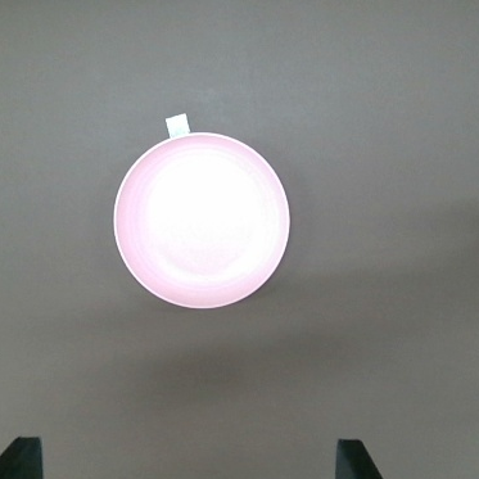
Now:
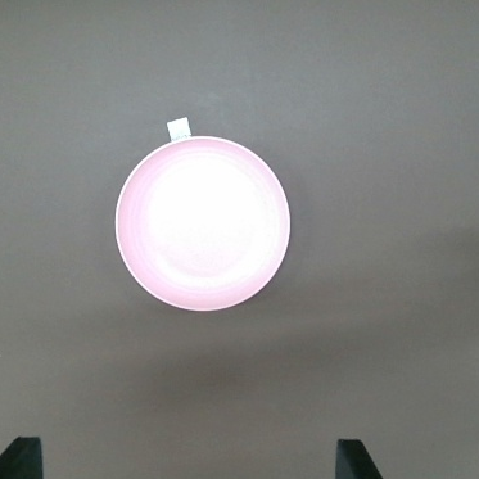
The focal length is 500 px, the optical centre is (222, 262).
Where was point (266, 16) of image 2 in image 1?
[265, 11]
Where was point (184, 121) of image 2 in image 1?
[182, 117]
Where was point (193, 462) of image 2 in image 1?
[192, 460]
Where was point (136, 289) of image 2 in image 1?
[135, 287]
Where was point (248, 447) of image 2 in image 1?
[247, 445]
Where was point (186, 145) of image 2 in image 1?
[185, 142]
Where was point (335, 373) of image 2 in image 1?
[335, 370]
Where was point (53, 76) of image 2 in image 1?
[50, 72]
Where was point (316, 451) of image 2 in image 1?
[316, 449]
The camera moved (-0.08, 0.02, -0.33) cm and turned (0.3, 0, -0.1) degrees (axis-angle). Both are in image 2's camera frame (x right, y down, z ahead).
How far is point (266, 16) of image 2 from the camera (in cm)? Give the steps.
Same point in image 1: (265, 11)
Lens distortion: small
Corrected for the turn = (265, 11) rotated by (-0.3, 0, 0.1) degrees = (265, 14)
Disparity in y = 14 - 16 = -2 px, too small to triangulate
Estimated depth ≈ 55.7 cm
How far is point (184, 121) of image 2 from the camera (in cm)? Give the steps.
Same point in image 1: (182, 117)
Lens distortion: small
Corrected for the turn = (182, 117) rotated by (-0.3, 0, 0.1) degrees = (182, 120)
Disparity in x = 182 - 184 = -2 px, too small to triangulate
Estimated depth ≈ 57.3 cm
